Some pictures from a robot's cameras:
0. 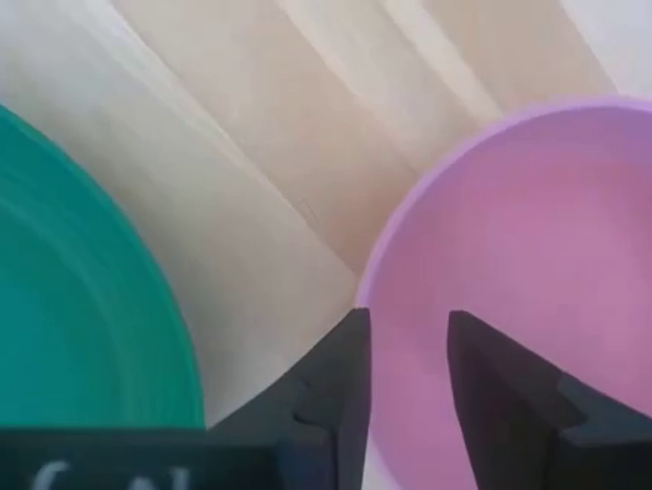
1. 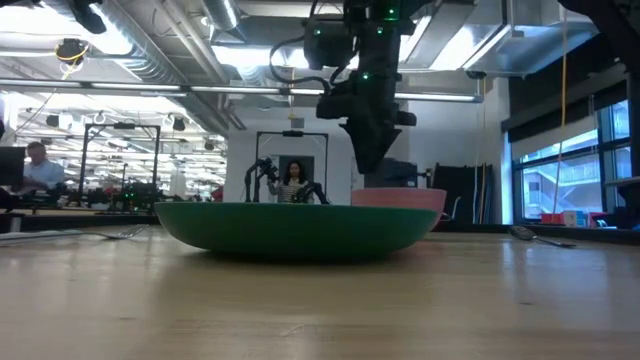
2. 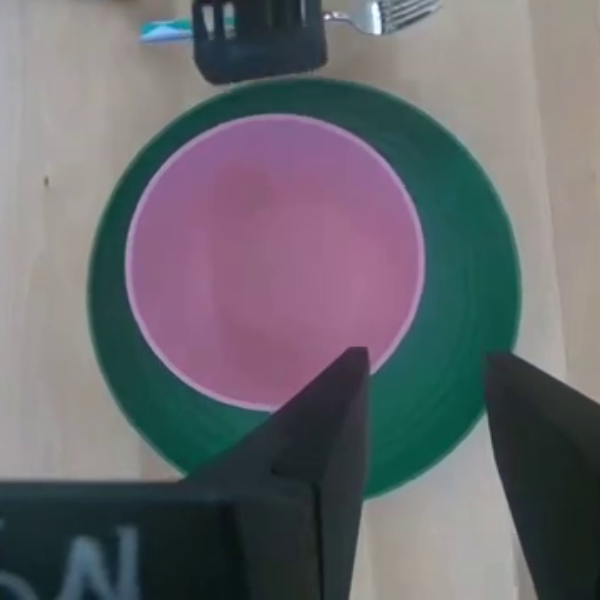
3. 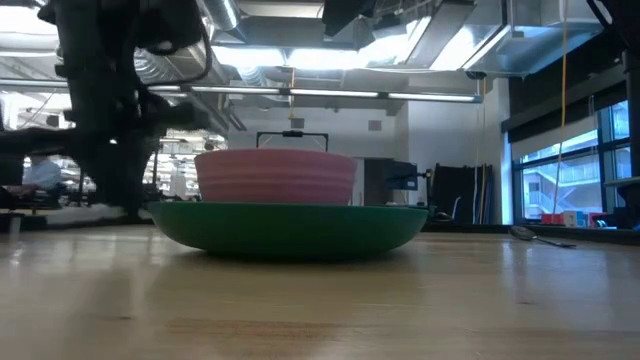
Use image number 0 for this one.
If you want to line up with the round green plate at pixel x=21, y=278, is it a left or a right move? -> left
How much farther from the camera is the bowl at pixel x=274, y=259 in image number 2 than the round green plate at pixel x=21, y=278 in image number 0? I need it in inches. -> 6.4 inches
